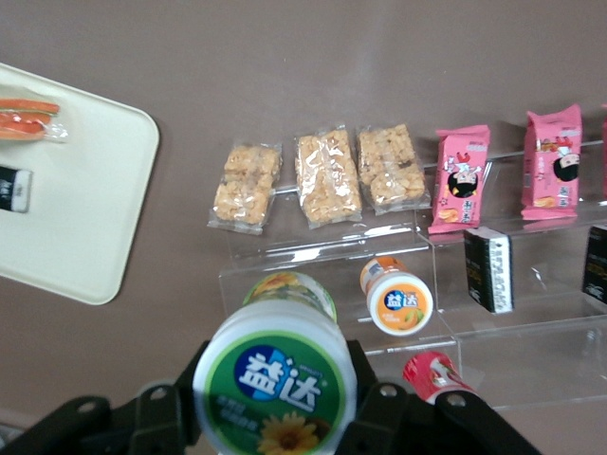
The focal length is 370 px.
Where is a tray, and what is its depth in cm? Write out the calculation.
Position in the image: (66, 248)
Edges: (31, 284), (82, 91)
Size in the image = sqrt((82 - 31)^2 + (284 - 91)^2) = 200 px
Real size: about 26.9 cm
Depth = focal length * real size / size in the image = 370 * 26.9 / 200 = 49.8 cm
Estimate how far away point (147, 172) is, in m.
0.471
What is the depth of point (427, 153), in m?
0.462
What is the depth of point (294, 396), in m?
0.117
